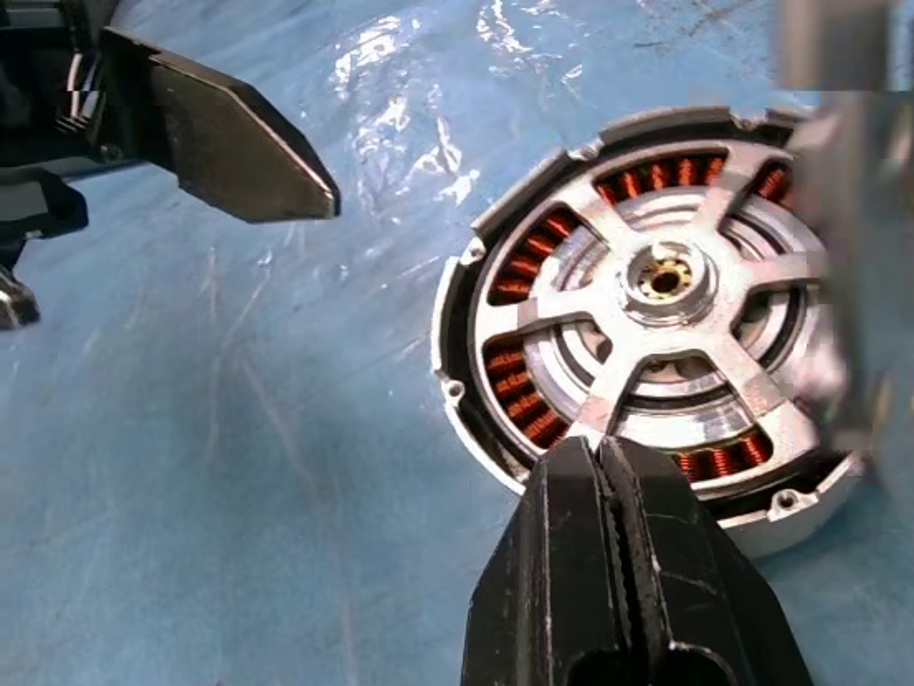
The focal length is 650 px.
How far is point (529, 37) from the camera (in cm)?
29.4
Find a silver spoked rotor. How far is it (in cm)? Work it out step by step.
Position in the image: (670, 339)
Endpoints: (437, 376), (829, 314)
Apparent size = √((829 − 437)² + (376 − 314)²) = 397 px
True size ≈ 7.4 cm
Distance from the camera = focal length × true size ÷ apparent size = 650 × 7.4 ÷ 397 = 12.1 cm
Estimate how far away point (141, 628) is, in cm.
16.8
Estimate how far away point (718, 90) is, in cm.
22.3
